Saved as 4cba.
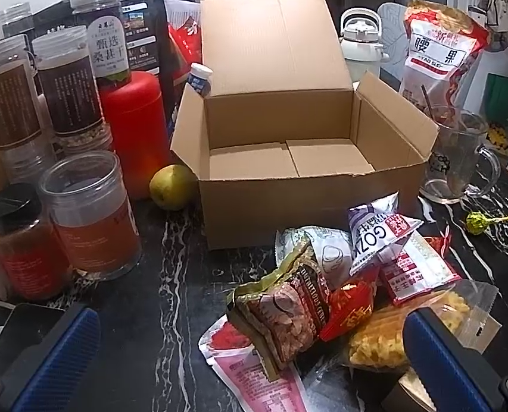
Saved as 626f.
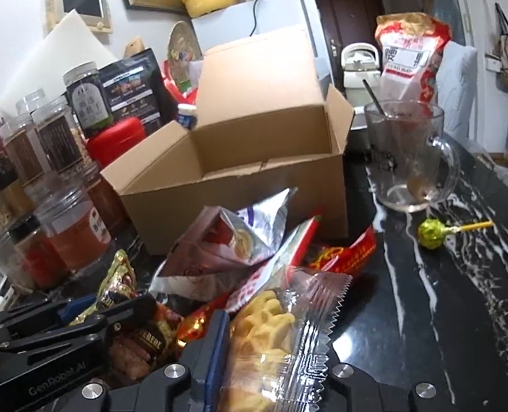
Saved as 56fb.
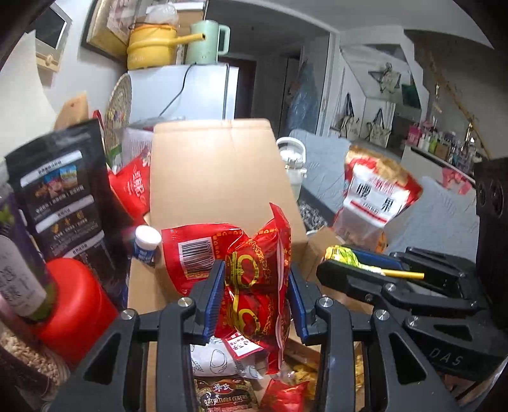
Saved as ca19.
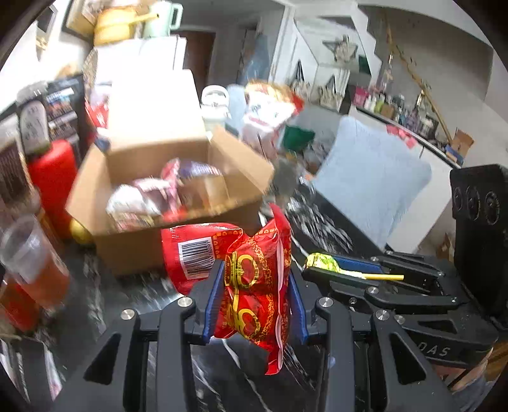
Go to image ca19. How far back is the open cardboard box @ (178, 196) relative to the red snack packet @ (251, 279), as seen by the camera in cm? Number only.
21.9

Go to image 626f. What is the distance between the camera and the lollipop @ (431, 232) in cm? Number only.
20.7

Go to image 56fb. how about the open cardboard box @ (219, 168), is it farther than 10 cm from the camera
Yes.

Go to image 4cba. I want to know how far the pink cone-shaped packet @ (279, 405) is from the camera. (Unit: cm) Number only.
23.5

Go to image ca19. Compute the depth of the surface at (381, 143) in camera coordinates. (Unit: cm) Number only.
62.1

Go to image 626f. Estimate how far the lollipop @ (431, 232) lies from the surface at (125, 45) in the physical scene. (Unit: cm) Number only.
92.1

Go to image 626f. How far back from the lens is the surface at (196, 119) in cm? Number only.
48.1

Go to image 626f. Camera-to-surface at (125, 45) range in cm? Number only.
70.5

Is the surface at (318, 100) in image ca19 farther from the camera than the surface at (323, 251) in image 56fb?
Yes.

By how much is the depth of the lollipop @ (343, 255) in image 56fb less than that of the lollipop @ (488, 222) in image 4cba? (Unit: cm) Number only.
24.4

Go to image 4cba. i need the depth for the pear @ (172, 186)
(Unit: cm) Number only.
41.6

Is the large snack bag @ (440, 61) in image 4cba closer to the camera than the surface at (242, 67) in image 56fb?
Yes.

